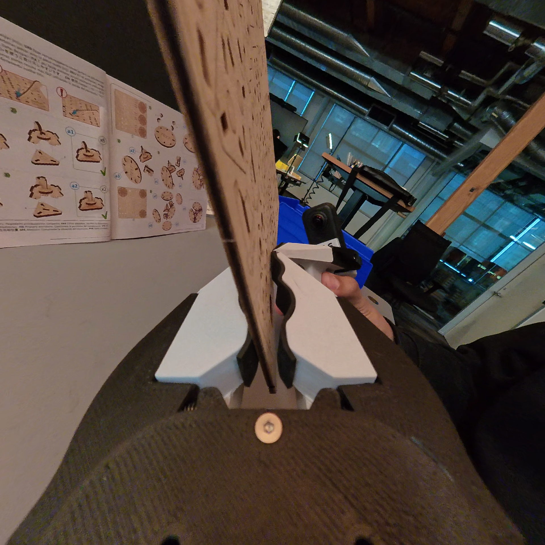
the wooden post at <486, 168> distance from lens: 88 inches
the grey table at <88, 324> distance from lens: 7 inches
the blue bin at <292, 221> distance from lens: 21 inches
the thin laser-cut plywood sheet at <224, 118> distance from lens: 2 inches
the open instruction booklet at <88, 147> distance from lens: 9 inches
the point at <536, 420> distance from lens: 9 inches
